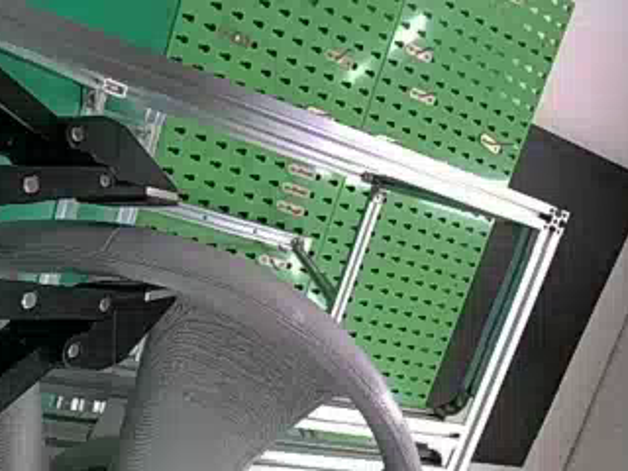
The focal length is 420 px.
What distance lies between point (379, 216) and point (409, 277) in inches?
8.15

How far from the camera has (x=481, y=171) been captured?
4.026 ft

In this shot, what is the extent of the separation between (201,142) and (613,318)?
1.636 m

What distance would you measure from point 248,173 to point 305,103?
23.1cm

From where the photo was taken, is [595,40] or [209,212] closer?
[209,212]

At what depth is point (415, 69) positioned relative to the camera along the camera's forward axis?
113.3cm

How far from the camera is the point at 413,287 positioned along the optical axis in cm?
124.2

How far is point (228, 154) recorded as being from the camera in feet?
3.508

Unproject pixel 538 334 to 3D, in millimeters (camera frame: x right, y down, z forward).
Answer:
(818, 361, 1476)

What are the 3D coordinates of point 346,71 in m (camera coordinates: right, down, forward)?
(0.085, -0.425, 1.096)

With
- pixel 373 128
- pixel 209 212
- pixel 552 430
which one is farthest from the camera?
pixel 552 430

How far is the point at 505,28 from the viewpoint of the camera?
46.10 inches

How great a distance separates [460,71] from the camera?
116.3 cm

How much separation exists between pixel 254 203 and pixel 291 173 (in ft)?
0.402

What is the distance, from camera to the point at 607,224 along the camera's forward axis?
1458mm

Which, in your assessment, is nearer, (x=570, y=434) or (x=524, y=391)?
(x=524, y=391)

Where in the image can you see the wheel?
[256, 279]

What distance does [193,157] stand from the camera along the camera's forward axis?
3.464ft
